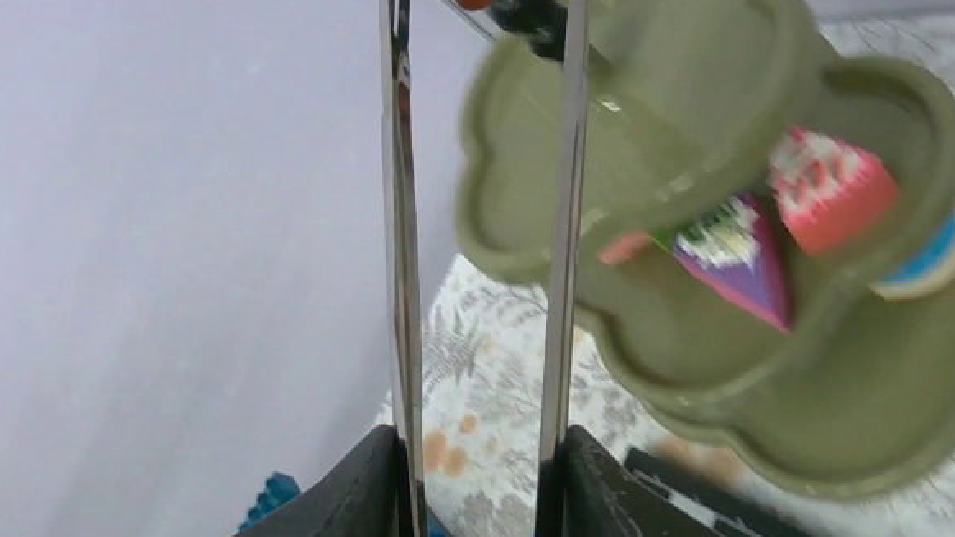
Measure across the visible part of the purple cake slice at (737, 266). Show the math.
Actual size: about 3.8 cm
Opposite edges: (716, 290), (771, 231)
Apparent size = sqrt((771 - 716)^2 + (290 - 231)^2) = 81 px
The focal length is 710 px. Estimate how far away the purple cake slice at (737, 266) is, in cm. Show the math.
Depth = focal length * actual size / apparent size = 710 * 3.8 / 81 = 33.3 cm
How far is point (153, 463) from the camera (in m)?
0.742
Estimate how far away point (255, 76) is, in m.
0.686
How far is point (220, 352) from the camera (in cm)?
74.7
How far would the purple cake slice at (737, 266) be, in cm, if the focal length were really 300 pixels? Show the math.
Depth = focal length * actual size / apparent size = 300 * 3.8 / 81 = 14.1 cm
